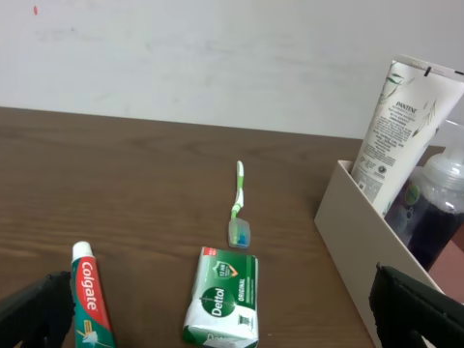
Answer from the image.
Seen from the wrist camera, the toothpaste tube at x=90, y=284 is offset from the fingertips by 104 mm to the left.
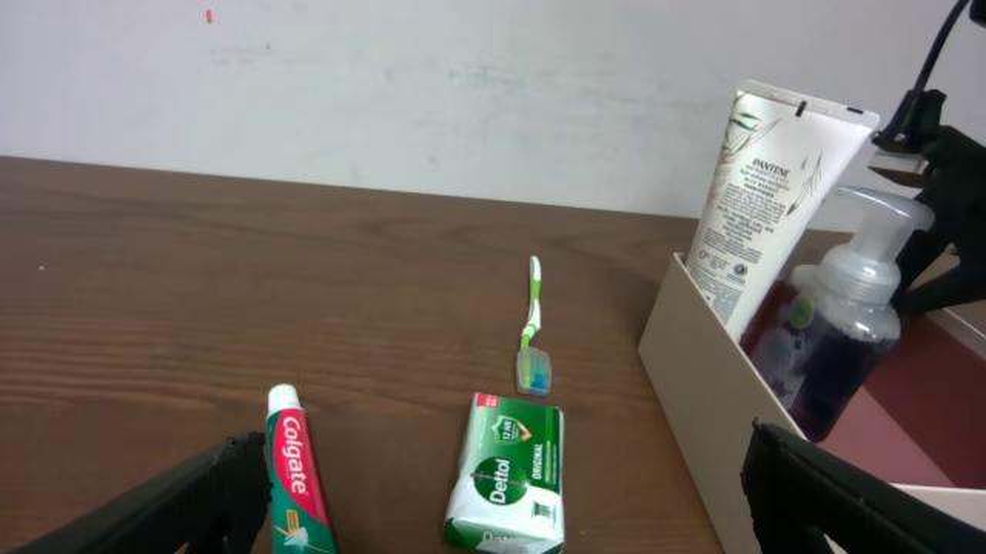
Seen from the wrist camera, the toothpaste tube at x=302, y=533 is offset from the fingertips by 89 mm to the left.
